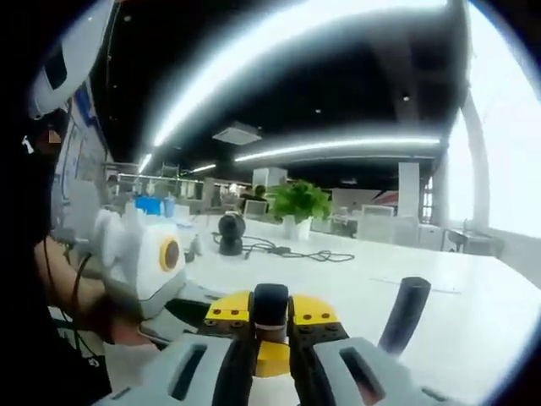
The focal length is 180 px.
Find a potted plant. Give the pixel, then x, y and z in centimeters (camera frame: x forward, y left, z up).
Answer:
(297, 205), at (85.2, -9.2, 1.0)

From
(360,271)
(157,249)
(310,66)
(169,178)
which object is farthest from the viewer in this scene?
(169,178)

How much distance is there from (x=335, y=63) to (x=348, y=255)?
216.1 centimetres

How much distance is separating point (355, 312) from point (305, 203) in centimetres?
61.7

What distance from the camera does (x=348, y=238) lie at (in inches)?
39.79

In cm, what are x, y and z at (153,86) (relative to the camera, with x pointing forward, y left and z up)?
(172.7, 190.8, 185.0)

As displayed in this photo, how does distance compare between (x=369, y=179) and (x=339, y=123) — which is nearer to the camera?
(x=339, y=123)

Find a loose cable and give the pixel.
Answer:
(288, 253)

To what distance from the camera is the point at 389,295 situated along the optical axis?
12.55 inches

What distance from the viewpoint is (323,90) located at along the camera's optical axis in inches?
83.38

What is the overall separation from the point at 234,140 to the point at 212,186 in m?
1.716

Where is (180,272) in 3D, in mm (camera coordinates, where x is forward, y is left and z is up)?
(137, 89, -58)

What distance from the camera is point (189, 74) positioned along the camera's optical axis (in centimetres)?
165.5

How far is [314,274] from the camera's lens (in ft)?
1.524

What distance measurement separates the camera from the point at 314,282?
41.5cm

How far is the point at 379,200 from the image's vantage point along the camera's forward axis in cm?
441.5

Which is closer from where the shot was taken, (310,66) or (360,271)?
(360,271)

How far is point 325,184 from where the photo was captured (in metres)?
5.045

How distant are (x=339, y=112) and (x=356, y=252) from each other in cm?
274.1
